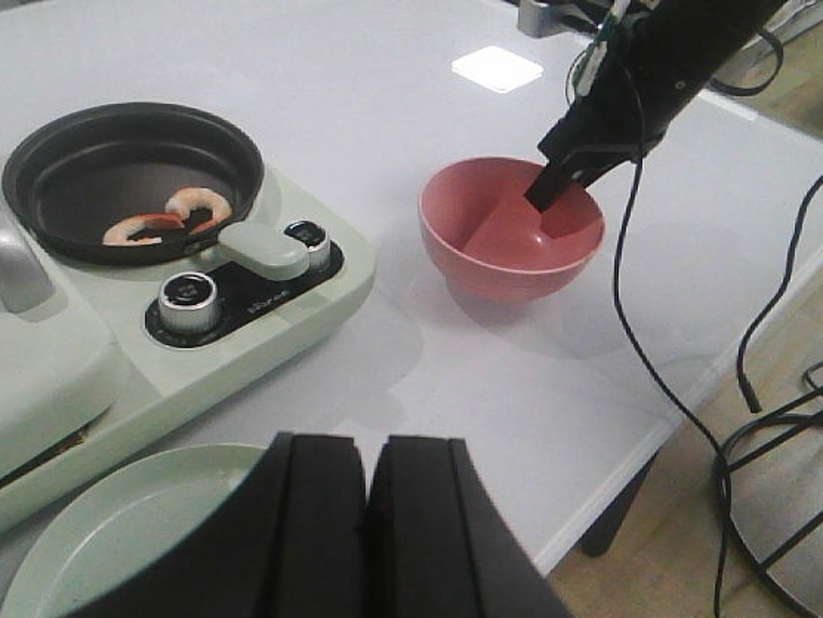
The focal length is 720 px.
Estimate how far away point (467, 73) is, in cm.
79.5
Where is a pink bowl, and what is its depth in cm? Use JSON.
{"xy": [461, 196], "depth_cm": 58.5}
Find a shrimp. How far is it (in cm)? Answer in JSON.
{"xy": [190, 199], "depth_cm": 49.3}
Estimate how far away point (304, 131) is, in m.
0.686
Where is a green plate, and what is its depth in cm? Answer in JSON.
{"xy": [138, 512], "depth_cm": 39.1}
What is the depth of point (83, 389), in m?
0.340
